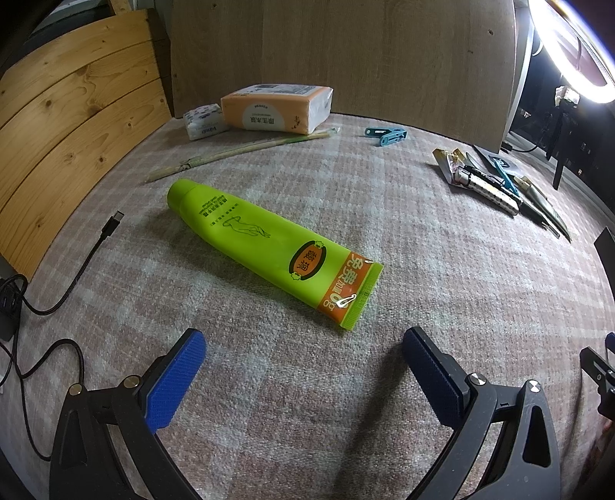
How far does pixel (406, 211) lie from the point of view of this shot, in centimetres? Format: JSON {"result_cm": 17}
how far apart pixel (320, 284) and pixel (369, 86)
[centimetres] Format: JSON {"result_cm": 31}
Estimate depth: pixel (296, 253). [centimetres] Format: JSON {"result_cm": 13}
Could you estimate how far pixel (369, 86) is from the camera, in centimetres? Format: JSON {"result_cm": 27}
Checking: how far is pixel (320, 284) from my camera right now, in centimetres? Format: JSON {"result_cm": 12}
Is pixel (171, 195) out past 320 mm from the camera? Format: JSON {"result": false}
